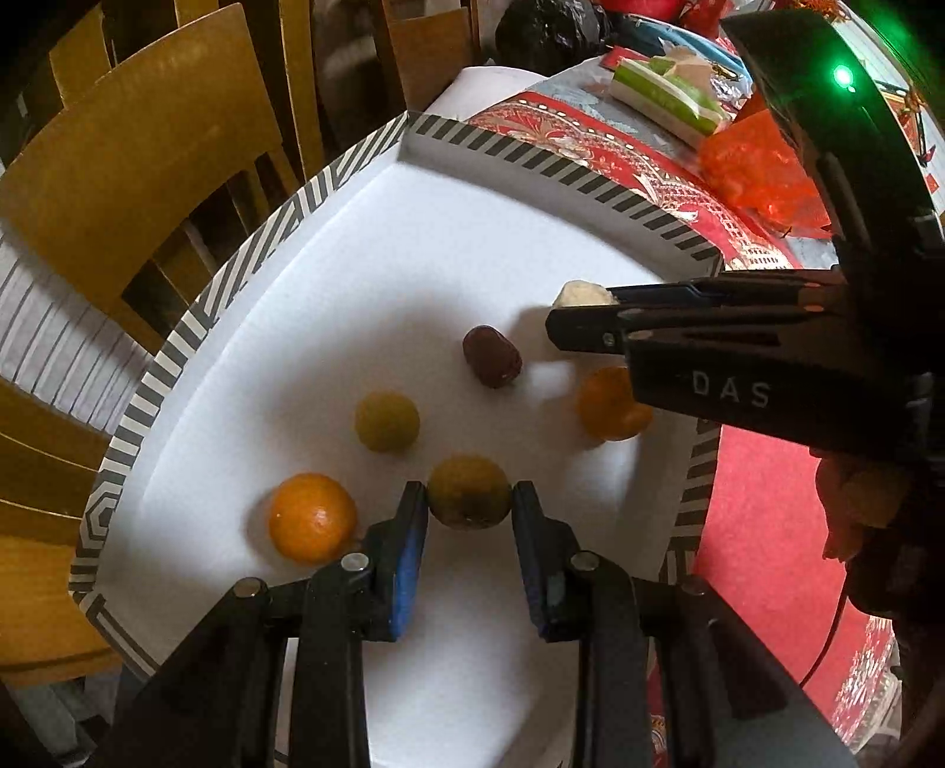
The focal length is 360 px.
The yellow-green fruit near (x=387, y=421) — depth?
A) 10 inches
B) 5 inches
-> B)
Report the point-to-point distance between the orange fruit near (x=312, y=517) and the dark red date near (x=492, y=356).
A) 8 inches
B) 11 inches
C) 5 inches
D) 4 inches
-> D)
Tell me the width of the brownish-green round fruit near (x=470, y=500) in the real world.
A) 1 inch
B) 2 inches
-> A)
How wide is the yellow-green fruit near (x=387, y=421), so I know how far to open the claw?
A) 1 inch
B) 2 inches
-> A)
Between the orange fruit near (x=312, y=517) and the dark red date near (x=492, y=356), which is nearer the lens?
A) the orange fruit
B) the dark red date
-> A)
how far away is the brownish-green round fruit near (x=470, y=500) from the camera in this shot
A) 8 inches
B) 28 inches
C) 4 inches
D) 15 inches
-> C)
